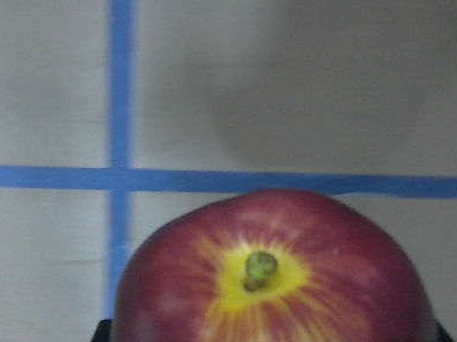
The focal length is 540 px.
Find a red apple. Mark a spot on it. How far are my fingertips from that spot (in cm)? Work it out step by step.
Where the fingertips would meet: at (264, 336), depth ≈ 16.0 cm
Red apple: at (270, 306), depth ≈ 12.5 cm
Forward = object depth - fingertip depth = 12.5 - 16.0 = -3.5 cm
Right of the fingertips ≈ -0.1 cm
Down from the fingertips ≈ -2.0 cm
Straight-line distance = √(forward² + right² + down²) = √((-3.5)² + (-0.1)² + (-2.0)²) = 4.0 cm
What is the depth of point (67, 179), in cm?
22.9
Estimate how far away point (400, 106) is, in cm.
22.0
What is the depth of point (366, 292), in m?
0.128
